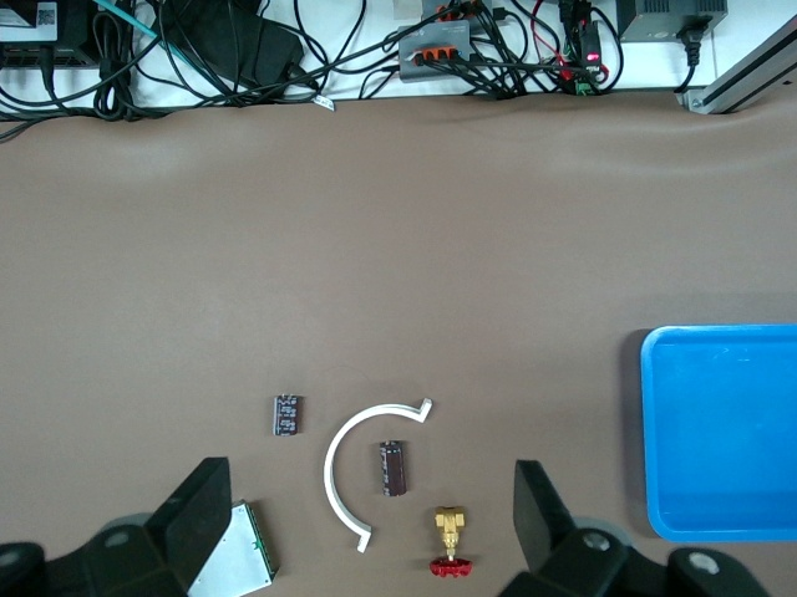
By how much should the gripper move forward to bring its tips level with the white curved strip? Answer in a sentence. The forward offset of the white curved strip from the gripper's fingertips along the approach axis is 42.5 centimetres.
